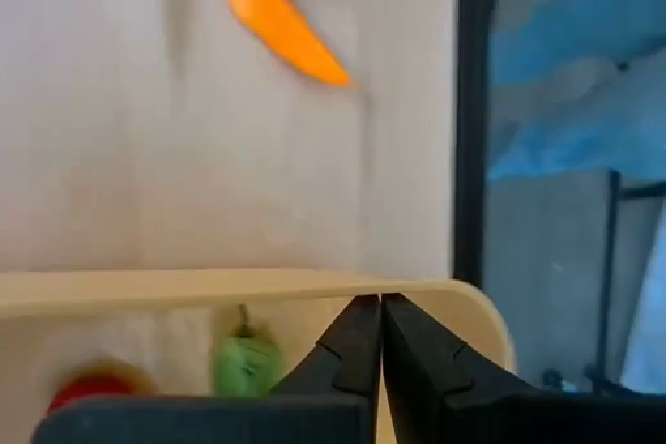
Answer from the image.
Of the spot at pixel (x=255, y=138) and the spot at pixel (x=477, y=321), the spot at pixel (x=255, y=138) is lower.
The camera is 16.4 centimetres above the table.
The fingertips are 7.5 centimetres off the table.
